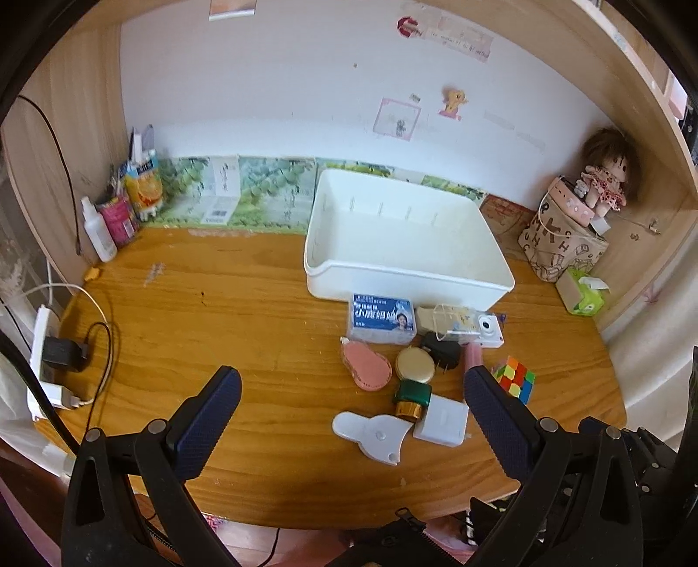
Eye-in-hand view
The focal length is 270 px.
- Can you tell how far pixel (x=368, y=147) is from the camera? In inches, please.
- around 17.5 inches
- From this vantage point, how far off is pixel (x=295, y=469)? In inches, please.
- around 9.4 inches
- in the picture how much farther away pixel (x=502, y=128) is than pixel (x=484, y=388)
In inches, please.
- around 11.9 inches
